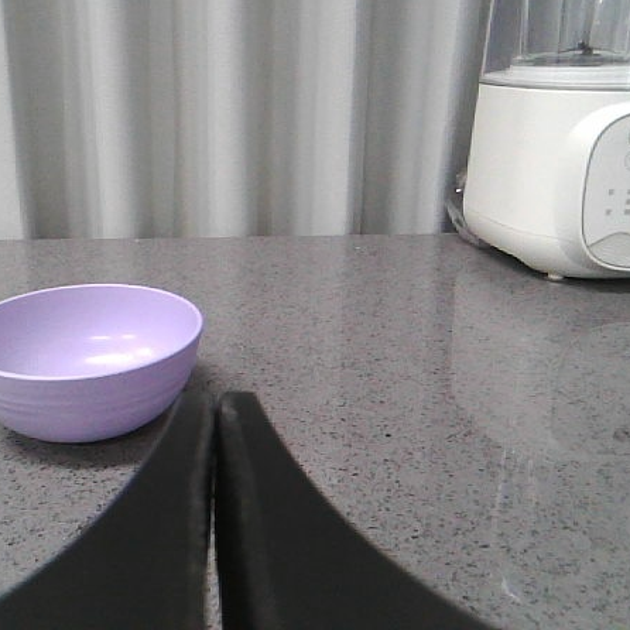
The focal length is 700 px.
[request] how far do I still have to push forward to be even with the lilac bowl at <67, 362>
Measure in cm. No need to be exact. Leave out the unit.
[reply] 29
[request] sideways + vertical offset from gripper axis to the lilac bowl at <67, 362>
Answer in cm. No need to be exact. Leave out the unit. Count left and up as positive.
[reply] (+9, -14)
